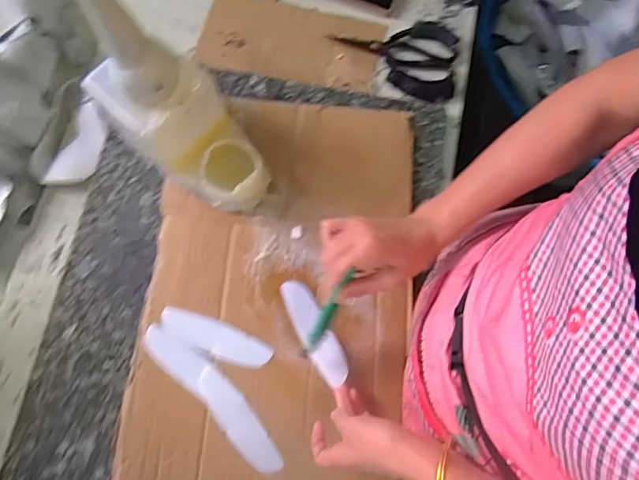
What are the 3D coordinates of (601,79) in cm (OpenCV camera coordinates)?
(23.2, -13.2, 40.1)

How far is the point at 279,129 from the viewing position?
0.649m

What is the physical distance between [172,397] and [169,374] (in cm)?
2.6

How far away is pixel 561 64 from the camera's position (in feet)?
3.240

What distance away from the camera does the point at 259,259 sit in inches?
23.90

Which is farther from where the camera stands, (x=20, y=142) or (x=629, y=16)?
(x=629, y=16)

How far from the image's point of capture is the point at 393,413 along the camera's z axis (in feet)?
1.887

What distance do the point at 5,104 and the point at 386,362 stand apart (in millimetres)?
567

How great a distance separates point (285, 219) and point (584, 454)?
0.437 metres

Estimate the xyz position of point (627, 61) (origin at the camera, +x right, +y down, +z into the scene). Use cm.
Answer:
(24.8, -14.3, 39.2)

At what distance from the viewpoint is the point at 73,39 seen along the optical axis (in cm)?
69.7

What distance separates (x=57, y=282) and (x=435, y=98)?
0.562m

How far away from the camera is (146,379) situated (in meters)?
0.560

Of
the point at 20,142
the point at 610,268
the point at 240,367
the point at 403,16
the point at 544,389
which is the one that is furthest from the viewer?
the point at 403,16

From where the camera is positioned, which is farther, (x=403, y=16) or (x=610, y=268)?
(x=403, y=16)

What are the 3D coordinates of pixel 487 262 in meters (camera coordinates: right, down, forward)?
(0.154, 0.021, 0.445)

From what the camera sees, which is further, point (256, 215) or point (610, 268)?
point (256, 215)

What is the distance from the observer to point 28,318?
60.1 cm

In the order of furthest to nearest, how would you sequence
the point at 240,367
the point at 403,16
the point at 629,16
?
the point at 629,16 → the point at 403,16 → the point at 240,367

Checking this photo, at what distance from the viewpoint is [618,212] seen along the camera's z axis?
23.6cm

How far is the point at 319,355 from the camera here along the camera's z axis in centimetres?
56.1

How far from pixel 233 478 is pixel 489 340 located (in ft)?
1.122

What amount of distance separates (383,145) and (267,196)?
176mm
